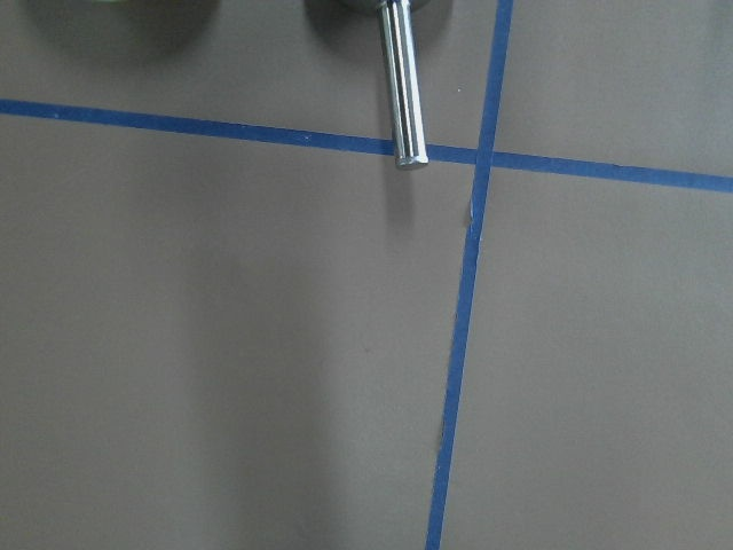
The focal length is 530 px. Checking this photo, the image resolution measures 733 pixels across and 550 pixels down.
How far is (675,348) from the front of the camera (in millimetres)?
358

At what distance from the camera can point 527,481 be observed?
0.370m

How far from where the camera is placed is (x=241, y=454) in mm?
373

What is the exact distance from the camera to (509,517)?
1.223 ft

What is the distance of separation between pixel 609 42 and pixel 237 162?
254mm

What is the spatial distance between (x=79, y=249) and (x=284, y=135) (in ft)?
0.529

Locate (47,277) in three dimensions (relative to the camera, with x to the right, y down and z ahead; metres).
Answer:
(-0.222, 0.003, 0.366)

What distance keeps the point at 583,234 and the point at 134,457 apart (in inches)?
13.70

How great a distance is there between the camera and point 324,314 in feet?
1.188

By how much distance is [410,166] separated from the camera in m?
0.302

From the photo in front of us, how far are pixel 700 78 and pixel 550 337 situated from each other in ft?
0.635

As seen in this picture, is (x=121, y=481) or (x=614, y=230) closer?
(x=614, y=230)

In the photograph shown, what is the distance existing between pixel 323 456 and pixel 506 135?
0.252 m

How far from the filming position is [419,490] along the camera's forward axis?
37.2 centimetres

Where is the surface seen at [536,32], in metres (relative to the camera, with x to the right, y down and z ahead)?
(0.109, -0.155, 0.341)

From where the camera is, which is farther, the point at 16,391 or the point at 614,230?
the point at 16,391

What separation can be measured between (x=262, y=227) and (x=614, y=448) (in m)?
0.286

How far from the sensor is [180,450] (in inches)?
14.75

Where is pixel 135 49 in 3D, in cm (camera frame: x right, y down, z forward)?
(-15.3, -14.7, 34.8)

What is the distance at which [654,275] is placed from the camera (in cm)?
35.4

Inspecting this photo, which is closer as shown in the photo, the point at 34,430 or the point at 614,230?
the point at 614,230
